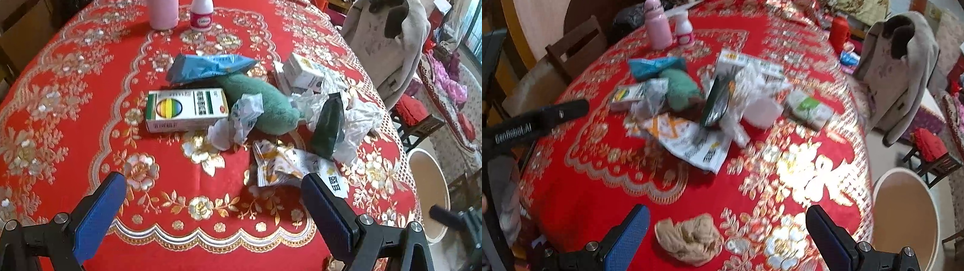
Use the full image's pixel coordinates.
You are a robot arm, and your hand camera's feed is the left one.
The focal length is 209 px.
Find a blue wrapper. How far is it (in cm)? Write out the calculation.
Pixel: (210, 66)
Edges: (169, 69), (249, 69)
Apparent span = 249 - 169 = 80 px
True span: about 11.5 cm
Depth = focal length * true span / apparent span = 209 * 11.5 / 80 = 30.0 cm
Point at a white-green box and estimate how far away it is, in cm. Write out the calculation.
Pixel: (186, 109)
Edges: (186, 88), (187, 131)
Apparent span = sqrt((187 - 186)^2 + (131 - 88)^2) = 43 px
True span: about 5.7 cm
Depth = focal length * true span / apparent span = 209 * 5.7 / 43 = 27.7 cm
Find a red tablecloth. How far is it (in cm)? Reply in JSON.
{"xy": [81, 86], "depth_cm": 31.0}
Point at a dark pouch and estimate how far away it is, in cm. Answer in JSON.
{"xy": [327, 130], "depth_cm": 22.9}
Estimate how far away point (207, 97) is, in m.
0.277
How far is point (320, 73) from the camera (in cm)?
29.6
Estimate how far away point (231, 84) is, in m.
0.280
